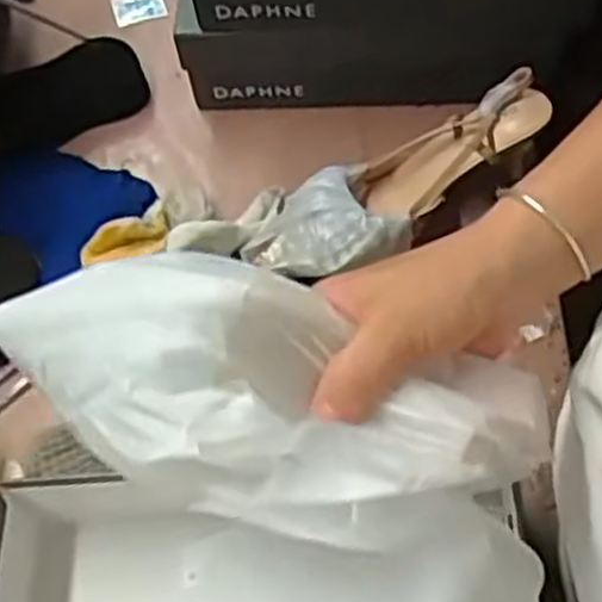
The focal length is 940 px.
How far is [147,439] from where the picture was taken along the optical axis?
15.16 inches

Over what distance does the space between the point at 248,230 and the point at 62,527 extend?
0.749 ft

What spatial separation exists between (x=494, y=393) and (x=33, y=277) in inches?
15.80

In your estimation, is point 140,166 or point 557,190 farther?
point 140,166

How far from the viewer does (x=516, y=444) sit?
40.3 centimetres

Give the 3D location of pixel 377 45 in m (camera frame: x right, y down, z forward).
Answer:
(0.057, -0.194, 0.698)

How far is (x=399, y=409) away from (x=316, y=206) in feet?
0.927

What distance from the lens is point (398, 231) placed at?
659 millimetres

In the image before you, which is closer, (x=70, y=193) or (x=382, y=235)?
(x=382, y=235)

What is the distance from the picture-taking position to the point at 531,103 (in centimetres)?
67.7

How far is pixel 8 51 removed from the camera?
29.82 inches

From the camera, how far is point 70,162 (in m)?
0.757

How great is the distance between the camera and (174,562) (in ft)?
2.025

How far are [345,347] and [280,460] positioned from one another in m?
0.053

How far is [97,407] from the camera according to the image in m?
0.404

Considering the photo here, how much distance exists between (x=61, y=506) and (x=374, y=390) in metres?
0.303

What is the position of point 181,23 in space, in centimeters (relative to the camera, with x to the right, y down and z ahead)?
(-8.8, -20.6, 69.1)

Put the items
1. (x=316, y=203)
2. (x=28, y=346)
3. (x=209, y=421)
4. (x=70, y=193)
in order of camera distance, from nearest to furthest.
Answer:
(x=209, y=421)
(x=28, y=346)
(x=316, y=203)
(x=70, y=193)

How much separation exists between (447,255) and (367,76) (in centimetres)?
36.1

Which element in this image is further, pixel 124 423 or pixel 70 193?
pixel 70 193

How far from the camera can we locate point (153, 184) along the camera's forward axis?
2.447ft

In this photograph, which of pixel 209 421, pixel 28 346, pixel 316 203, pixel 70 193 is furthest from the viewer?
pixel 70 193

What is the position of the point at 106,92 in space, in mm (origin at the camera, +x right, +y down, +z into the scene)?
(-156, -169, 768)
